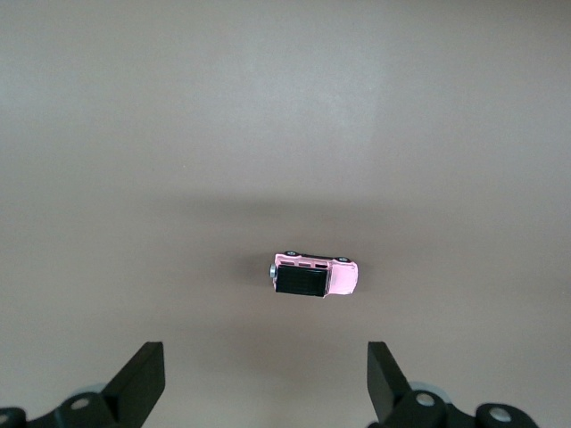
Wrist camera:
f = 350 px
Q1. Where along the depth axis is the point at (202, 328), counting from the camera? Answer in cm. Roughly is fine. Just the number.
A1. 56

Q2. Please tell me the depth of the point at (166, 156) as seen from the camera. Answer in cm. Roughly is fine. Just the number.
A2. 50

Q3. How far is the point at (68, 37) from me, looking through this camera? Answer in cm. Roughly is fine. Just the number.
A3. 47

